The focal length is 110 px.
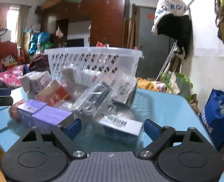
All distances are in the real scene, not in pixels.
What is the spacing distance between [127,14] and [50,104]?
295.6 cm

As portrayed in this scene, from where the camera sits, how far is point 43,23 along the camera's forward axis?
2.735 metres

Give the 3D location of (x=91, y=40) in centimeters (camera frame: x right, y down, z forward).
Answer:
(-49.2, -121.3, 254.1)

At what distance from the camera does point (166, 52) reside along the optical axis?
2.447 meters

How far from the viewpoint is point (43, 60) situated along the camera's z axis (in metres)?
1.254

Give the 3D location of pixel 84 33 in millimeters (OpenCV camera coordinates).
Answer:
(-812, -1677, 2977)

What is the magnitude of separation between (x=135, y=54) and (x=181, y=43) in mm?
1231

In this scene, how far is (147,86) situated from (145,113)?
3.018 feet

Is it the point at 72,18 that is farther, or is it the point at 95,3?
the point at 72,18

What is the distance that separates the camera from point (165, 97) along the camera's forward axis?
13.43 inches

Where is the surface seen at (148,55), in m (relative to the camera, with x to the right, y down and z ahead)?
(0.873, -0.858, 2.573)

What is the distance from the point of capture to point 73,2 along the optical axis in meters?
2.247

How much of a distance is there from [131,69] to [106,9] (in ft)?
8.739

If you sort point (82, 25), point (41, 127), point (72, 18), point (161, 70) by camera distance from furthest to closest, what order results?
point (82, 25), point (72, 18), point (161, 70), point (41, 127)

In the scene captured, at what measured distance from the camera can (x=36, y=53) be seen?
2.628 m

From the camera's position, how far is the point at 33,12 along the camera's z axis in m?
2.536

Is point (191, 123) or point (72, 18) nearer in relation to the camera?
point (191, 123)

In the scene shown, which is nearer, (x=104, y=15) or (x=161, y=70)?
(x=161, y=70)

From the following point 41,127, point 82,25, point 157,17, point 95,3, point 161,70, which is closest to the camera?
point 41,127

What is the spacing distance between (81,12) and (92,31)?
650 mm

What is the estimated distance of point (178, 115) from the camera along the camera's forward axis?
0.240 meters

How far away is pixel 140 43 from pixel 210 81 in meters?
2.184

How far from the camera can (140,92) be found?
14.52 inches
